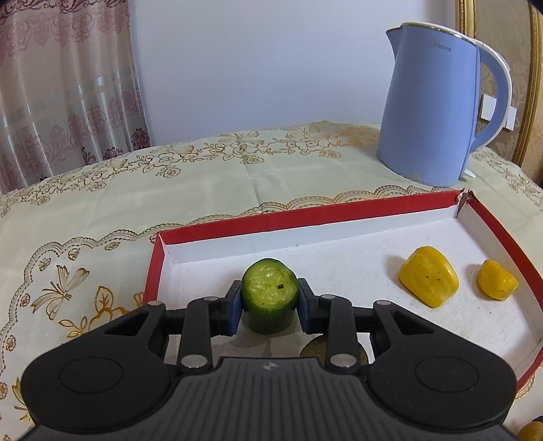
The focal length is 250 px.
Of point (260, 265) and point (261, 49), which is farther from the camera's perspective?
point (261, 49)

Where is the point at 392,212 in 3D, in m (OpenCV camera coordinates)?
(0.117, -0.013, 0.220)

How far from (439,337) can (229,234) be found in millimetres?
167

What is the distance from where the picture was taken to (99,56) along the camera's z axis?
674mm

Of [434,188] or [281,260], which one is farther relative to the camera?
[434,188]

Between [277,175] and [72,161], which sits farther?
[72,161]

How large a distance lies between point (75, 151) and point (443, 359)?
3.451ft

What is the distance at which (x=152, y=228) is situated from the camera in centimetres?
24.4

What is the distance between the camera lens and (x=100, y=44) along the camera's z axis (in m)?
0.65

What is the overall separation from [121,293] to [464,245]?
330mm

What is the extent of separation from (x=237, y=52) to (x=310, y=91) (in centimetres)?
31.9

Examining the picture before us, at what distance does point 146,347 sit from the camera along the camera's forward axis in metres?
0.06

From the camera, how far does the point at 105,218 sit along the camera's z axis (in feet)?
0.85

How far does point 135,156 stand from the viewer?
388mm

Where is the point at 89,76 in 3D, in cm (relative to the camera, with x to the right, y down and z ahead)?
(-70.9, -59.0, 68.0)

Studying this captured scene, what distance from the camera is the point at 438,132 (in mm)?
273

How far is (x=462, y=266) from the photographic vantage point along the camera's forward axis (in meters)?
0.19
